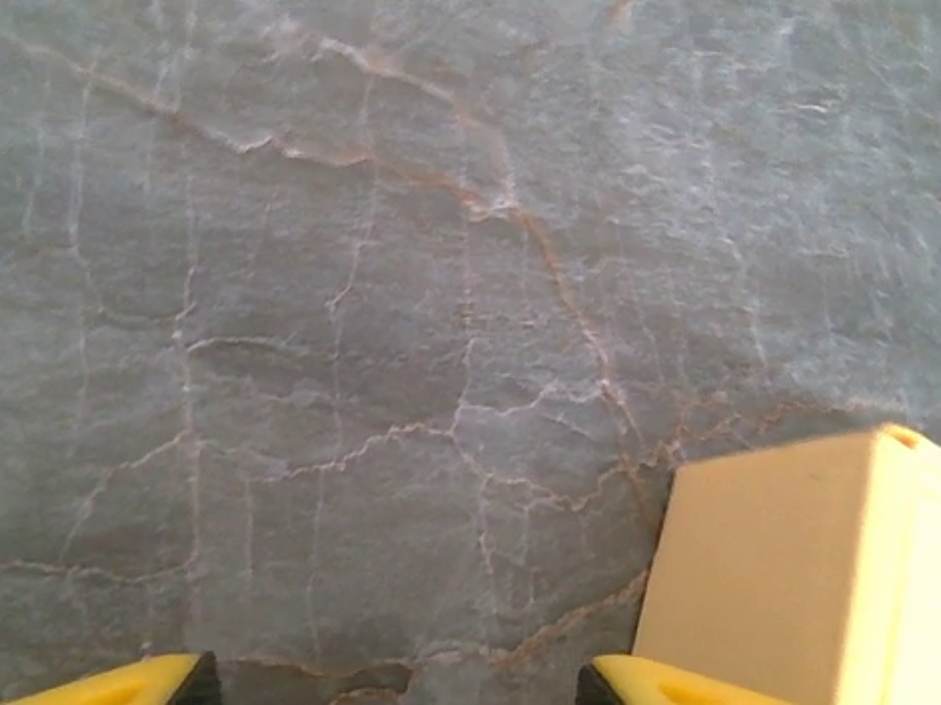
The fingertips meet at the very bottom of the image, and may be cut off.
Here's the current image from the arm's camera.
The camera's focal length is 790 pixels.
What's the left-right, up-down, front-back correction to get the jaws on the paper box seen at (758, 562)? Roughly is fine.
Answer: right by 5 cm, up by 0 cm, forward by 2 cm
